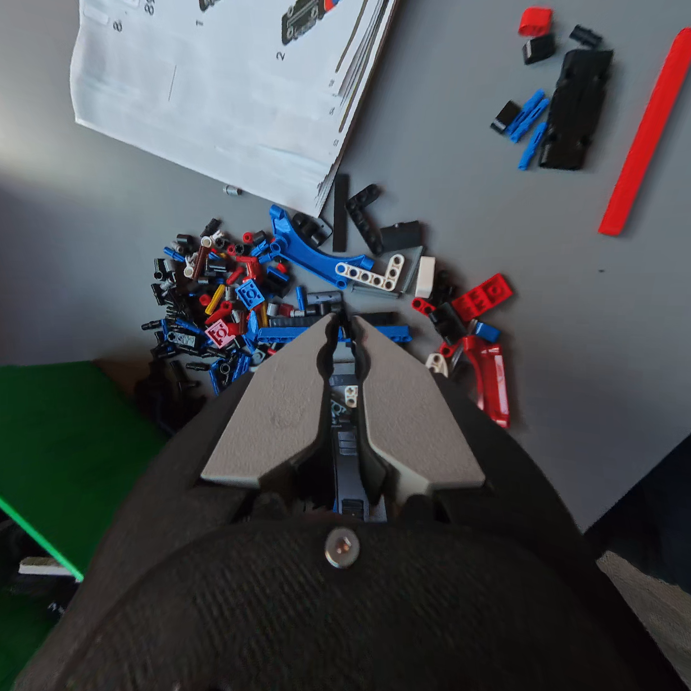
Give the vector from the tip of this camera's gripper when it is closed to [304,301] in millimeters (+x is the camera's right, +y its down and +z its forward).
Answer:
(-28, -15, 46)

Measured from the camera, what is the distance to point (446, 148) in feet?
0.58

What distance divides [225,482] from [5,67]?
0.35 metres

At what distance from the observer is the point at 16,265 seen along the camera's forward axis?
0.23 meters

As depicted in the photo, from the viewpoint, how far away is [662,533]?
26.9 centimetres

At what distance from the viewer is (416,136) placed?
0.18m

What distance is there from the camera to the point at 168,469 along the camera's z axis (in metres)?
0.07

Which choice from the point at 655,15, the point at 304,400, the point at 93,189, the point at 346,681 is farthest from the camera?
the point at 93,189

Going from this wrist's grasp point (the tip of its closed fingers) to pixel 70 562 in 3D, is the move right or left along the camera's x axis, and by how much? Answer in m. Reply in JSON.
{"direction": "left", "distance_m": 0.123}

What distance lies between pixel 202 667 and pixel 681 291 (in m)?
0.26

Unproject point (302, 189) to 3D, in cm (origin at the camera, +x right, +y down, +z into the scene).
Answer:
(-2.8, -10.1, 18.8)

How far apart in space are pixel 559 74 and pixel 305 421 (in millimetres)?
233

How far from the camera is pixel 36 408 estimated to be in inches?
6.74

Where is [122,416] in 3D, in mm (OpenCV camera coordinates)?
(-163, 52, 212)

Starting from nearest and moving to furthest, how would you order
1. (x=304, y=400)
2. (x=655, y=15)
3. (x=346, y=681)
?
1. (x=346, y=681)
2. (x=304, y=400)
3. (x=655, y=15)

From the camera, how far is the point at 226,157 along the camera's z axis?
193 millimetres

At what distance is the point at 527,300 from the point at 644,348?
2.93 inches

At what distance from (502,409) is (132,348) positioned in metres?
0.27

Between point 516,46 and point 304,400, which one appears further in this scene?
point 516,46

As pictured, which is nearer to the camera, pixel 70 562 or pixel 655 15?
pixel 70 562

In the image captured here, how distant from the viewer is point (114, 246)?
8.51 inches

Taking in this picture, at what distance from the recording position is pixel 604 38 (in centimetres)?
15.8

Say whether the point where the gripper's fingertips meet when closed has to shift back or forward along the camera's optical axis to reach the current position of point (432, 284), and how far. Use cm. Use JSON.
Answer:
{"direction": "forward", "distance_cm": 2.2}

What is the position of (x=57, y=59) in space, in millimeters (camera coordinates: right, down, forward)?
(-201, -199, 202)

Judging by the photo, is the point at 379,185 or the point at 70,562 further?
the point at 379,185

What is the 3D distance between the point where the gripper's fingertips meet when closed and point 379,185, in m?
0.10
